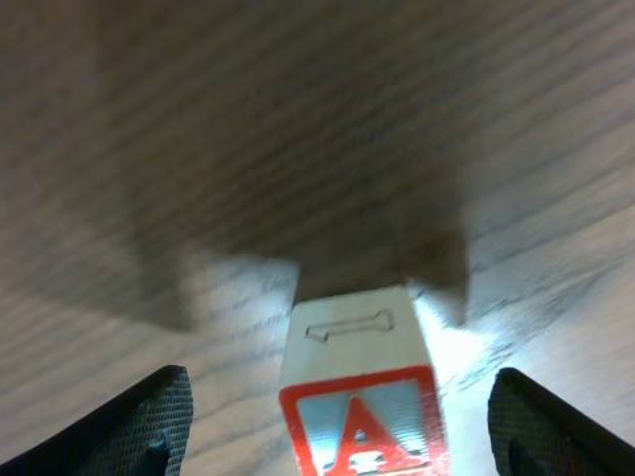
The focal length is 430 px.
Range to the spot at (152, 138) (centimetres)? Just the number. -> 9.3
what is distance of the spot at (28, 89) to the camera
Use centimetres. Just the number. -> 9.0
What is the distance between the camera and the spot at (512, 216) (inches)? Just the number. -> 3.8
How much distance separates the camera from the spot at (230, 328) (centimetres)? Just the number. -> 11.0
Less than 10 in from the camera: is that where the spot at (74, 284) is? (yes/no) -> Yes
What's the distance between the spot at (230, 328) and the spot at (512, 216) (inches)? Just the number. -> 2.9
